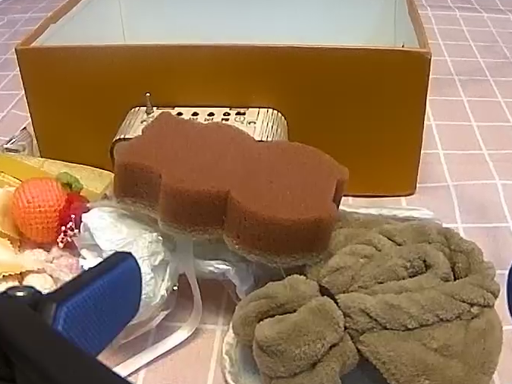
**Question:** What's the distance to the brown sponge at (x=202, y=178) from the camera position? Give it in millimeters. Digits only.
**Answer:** 275

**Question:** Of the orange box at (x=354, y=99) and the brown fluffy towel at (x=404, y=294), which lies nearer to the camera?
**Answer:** brown fluffy towel

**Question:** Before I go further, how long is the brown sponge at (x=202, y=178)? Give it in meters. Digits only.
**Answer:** 0.117

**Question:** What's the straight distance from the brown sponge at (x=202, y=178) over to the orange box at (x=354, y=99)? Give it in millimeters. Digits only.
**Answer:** 130

